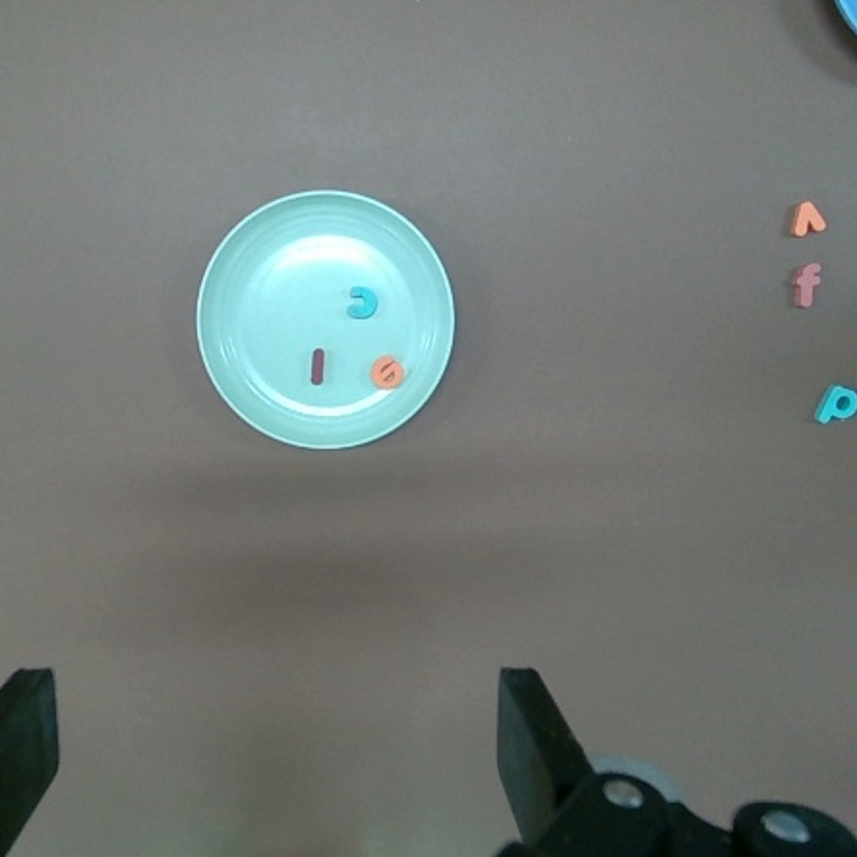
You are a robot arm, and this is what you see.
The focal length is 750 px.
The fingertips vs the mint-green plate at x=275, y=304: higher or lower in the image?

lower

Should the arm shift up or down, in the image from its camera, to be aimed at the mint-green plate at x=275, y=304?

up

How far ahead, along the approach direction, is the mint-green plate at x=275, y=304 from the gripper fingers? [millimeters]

437 millimeters

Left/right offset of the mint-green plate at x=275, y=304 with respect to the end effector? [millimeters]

left: 31 millimeters

